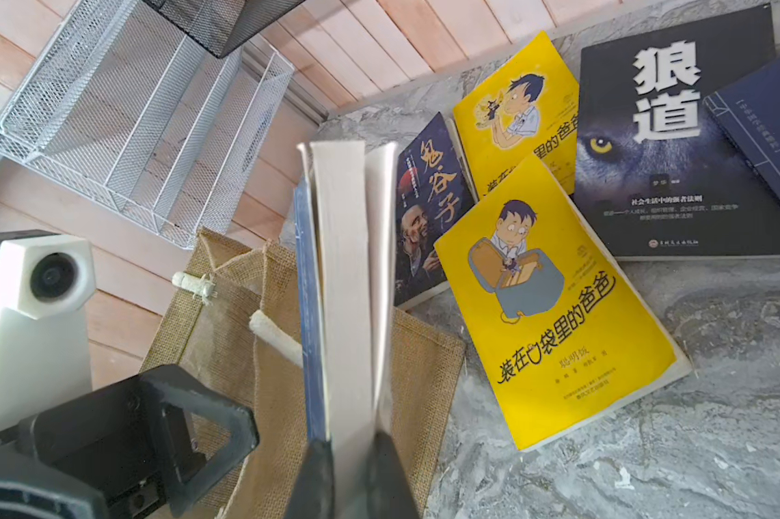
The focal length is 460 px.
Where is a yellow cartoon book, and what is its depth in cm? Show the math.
Location: (577, 348)
Edges: (498, 187), (606, 412)
Span in pixels = sqrt((606 - 498)^2 + (412 - 187)^2) = 250 px
Actual span ≈ 21.5 cm
Depth = focal length * actual span / span in pixels = 460 * 21.5 / 250 = 39.6 cm
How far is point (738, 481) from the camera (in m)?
0.292
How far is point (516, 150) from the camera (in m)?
0.525
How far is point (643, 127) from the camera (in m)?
0.415
